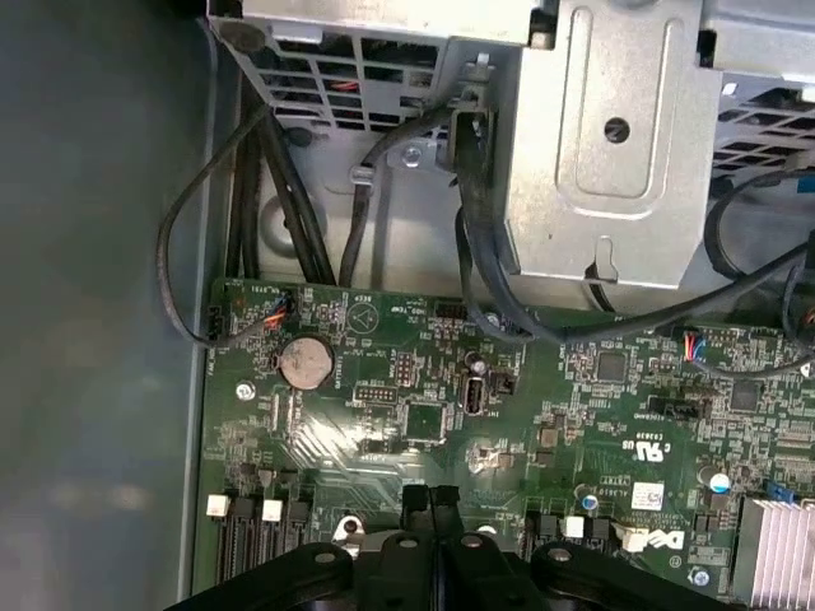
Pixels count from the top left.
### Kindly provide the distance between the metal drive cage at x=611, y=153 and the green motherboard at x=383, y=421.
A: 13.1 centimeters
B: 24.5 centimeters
A

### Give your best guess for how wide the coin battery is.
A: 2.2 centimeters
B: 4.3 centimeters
A

